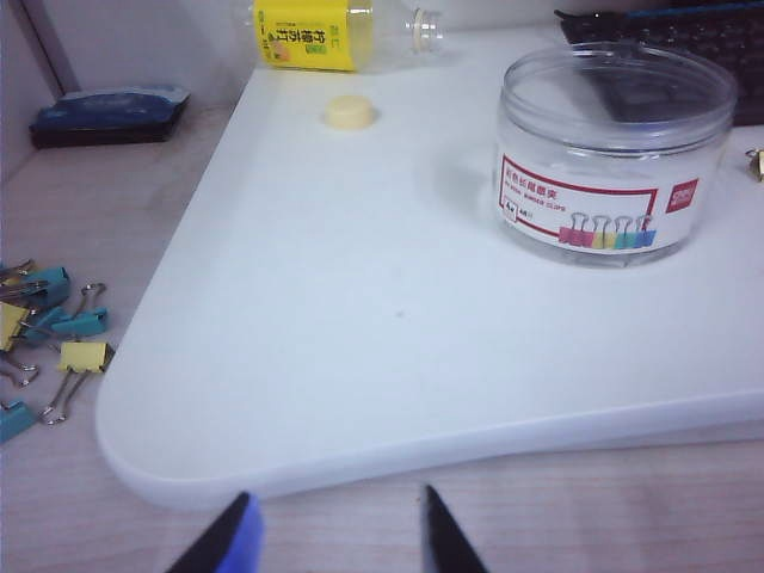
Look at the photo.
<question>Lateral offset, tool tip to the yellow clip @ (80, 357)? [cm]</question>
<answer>Roughly 16.4 centimeters left.</answer>
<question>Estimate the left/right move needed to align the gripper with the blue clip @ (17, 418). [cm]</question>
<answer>Should be 17.9 centimeters left.</answer>
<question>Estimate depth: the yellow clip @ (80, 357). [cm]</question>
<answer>It's 29.9 centimeters away.</answer>
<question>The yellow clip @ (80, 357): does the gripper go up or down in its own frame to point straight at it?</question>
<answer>Move the gripper down.</answer>
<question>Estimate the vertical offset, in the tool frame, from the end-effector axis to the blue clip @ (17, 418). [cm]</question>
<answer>It's 10.9 centimeters down in the gripper's frame.</answer>
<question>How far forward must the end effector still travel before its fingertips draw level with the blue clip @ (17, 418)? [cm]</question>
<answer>13.9 centimeters along the approach axis.</answer>
